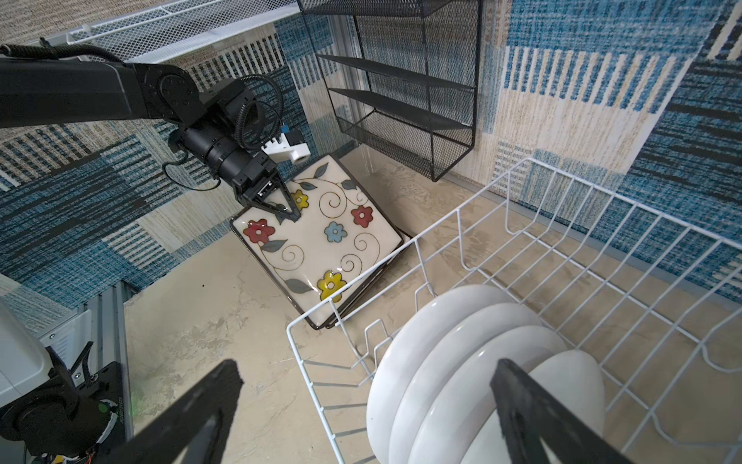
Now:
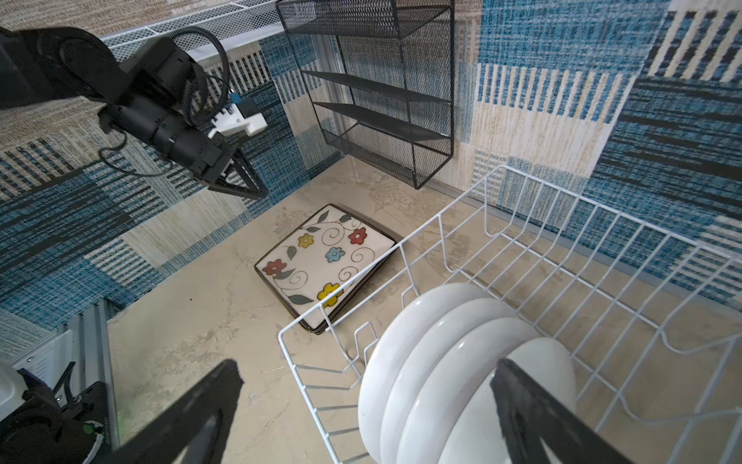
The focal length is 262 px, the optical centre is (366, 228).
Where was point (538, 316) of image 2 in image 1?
[561, 322]
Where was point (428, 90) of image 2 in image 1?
[450, 76]
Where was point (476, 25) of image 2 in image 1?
[507, 3]
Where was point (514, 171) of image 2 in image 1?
[541, 164]
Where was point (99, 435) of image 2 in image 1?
[113, 414]
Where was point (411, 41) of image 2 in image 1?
[434, 23]
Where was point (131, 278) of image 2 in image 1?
[147, 262]
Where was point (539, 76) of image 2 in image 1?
[575, 60]
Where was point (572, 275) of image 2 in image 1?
[601, 280]
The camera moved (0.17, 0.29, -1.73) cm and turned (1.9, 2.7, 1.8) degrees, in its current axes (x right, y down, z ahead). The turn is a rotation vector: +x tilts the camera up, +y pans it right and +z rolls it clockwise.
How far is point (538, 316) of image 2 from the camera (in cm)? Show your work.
Match in image 1: (561, 322)
Lens distortion: small
Without the rotation = (561, 322) rotated by (-1.9, -2.7, -1.8) degrees = (547, 323)
Disparity in x = 547 − 538 = 9 px, too small to triangulate
Depth ≈ 39.1 cm
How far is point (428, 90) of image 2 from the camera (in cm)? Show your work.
Match in image 1: (450, 76)
Lens distortion: small, but non-square pixels can throw off triangulation
Depth ≈ 54.3 cm
